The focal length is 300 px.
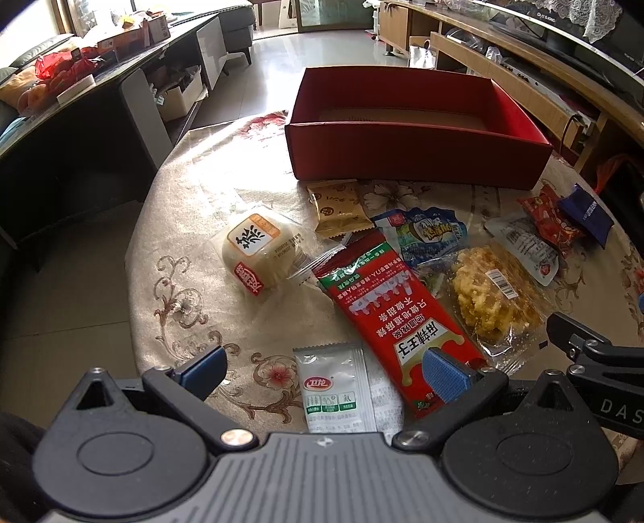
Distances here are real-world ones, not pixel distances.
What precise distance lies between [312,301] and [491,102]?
0.375 meters

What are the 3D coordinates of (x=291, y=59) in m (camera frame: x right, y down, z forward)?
(-0.189, -1.239, 1.339)

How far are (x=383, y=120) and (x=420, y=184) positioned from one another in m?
0.131

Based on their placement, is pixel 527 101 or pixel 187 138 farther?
pixel 527 101

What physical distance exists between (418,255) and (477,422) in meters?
0.176

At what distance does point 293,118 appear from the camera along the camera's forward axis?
0.257 meters

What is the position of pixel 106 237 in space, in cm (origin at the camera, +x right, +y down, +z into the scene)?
(-58.3, -11.5, 63.6)

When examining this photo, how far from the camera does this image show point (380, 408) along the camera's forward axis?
178mm

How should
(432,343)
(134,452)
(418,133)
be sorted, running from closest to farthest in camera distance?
(134,452)
(432,343)
(418,133)

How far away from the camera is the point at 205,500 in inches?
1.55

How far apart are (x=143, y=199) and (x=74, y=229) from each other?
1.279ft

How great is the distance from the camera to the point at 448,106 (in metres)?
0.356

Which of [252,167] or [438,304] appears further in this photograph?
[252,167]

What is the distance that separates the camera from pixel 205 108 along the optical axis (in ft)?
3.322

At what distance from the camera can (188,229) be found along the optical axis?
272 millimetres

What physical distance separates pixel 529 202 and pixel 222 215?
302 mm

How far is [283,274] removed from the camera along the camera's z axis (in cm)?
21.9

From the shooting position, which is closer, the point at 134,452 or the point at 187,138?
the point at 134,452

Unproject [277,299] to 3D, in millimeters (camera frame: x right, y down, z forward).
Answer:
(-36, 15, 228)

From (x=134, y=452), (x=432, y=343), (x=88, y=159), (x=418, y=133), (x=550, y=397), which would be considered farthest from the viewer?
(x=88, y=159)

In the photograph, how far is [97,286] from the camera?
55.9 centimetres

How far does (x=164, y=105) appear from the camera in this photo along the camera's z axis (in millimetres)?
669

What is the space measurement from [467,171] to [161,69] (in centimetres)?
93.8
